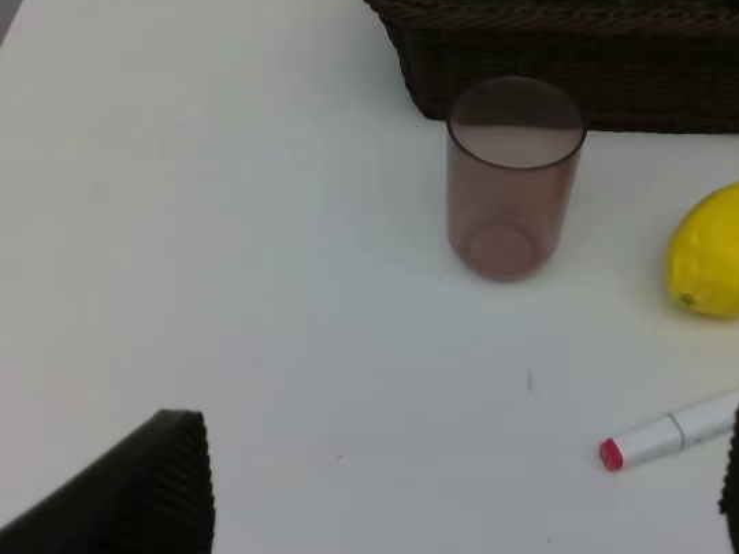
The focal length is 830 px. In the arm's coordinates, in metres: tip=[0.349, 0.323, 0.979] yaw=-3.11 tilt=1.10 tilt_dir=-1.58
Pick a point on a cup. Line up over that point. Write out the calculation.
Cup: at (511, 178)
Where the gripper would land: below the image
Offset right in the image ≈ 0.042 m
Offset up in the image ≈ 0.207 m
Image right, in the arm's axes = (cos(yaw), sin(yaw)) = (cos(-3.11), sin(-3.11)) = (-1.000, -0.032)
Image up, in the arm's axes = (-sin(yaw), cos(yaw)) = (0.032, -1.000)
Move = offset right · image right + offset up · image up = 0.042 · (-1.000, -0.032) + 0.207 · (0.032, -1.000) = (-0.035, -0.208) m
Goal = tip + move = (0.349, 0.323) + (-0.035, -0.208) = (0.314, 0.115) m
Length of the move = √((-0.035)² + (-0.208)²) = 0.211 m
Lined up before moving (within 0.02 m)? 0.211 ≥ 0.02, so no
